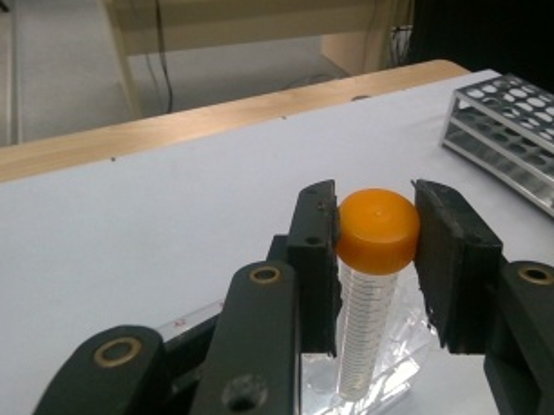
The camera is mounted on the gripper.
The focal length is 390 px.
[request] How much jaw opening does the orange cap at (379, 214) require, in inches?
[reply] 0.8
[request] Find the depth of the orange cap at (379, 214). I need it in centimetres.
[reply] 9.7
